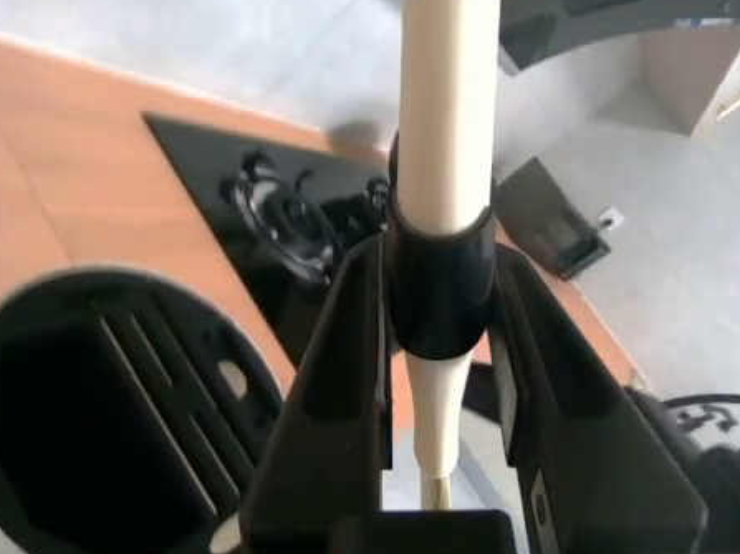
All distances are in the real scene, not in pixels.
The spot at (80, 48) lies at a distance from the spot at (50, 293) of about 56.9 cm.
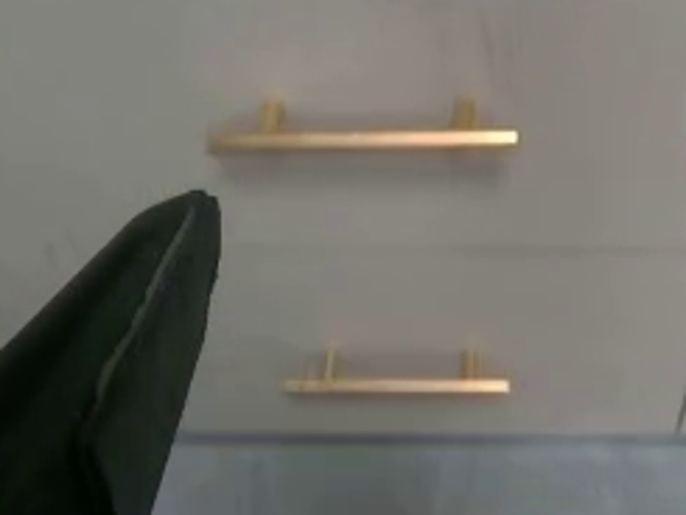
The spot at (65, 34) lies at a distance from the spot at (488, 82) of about 20.8 cm.
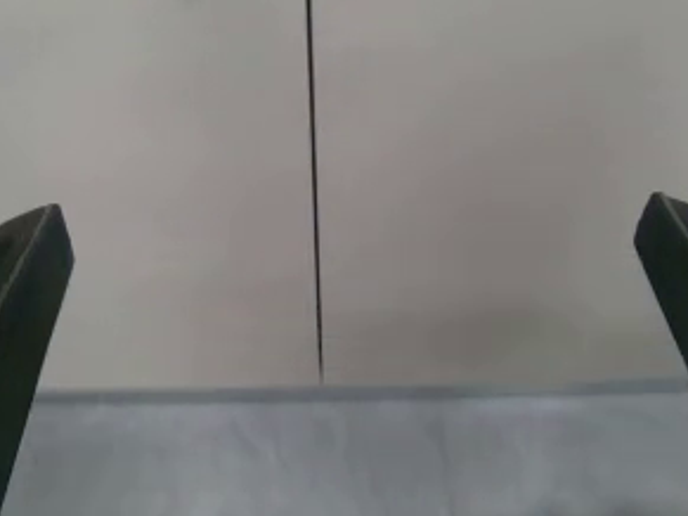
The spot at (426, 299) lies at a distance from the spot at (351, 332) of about 7.6 cm.
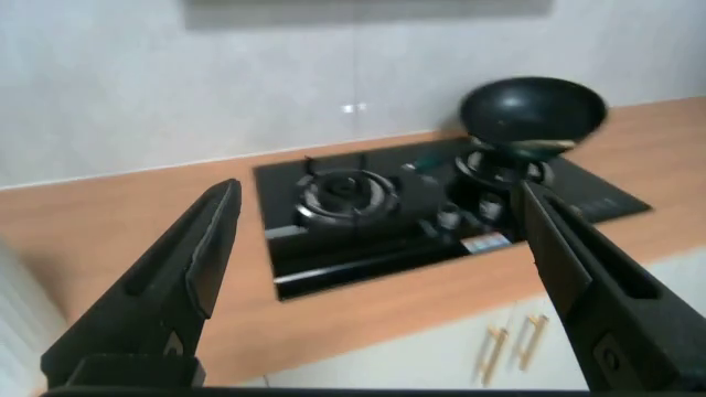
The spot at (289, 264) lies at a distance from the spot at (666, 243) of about 66.7 cm.
